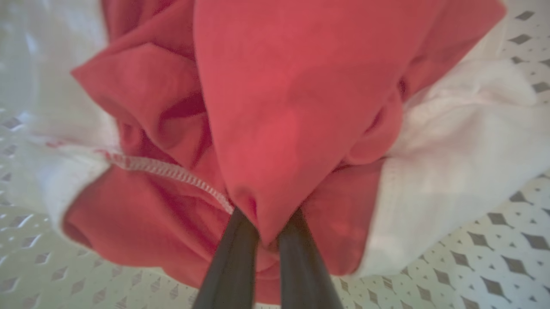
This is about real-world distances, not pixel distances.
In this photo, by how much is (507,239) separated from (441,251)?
0.029 metres

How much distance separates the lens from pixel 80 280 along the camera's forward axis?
0.380ft

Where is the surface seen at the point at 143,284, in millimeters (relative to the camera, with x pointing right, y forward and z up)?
(-85, 134, -89)

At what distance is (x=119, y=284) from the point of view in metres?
0.128

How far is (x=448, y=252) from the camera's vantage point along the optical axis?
0.342 ft

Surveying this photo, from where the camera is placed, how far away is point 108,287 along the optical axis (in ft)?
0.407

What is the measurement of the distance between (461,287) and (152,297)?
6.87 inches

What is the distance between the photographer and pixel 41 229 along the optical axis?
10.4 centimetres

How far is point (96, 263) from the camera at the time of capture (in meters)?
0.124

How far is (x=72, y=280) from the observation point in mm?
113

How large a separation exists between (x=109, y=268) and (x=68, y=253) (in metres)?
0.025

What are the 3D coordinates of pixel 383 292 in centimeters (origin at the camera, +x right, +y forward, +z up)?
(6.4, 12.1, -8.5)

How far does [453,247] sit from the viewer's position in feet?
0.339

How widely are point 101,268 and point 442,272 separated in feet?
0.635

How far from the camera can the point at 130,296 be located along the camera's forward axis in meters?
0.128

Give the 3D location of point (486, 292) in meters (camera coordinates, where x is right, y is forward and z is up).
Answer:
(0.093, 0.085, -0.063)
